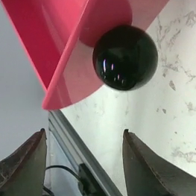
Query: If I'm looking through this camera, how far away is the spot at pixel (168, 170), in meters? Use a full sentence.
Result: The camera is separated from the spot at pixel (168, 170) by 0.095 meters.
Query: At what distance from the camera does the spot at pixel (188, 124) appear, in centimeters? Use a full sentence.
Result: The spot at pixel (188, 124) is at a depth of 29.5 centimeters.
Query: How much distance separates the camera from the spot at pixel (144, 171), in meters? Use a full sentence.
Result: Measured from the camera, the spot at pixel (144, 171) is 0.095 meters away.
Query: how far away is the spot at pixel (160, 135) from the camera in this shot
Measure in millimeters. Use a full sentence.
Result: Seen from the camera, the spot at pixel (160, 135) lies at a depth of 341 millimeters.
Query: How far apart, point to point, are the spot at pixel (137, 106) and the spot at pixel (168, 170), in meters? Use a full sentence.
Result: The vector from the spot at pixel (137, 106) to the spot at pixel (168, 170) has a length of 0.280 meters.
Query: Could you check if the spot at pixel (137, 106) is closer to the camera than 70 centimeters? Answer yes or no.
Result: yes
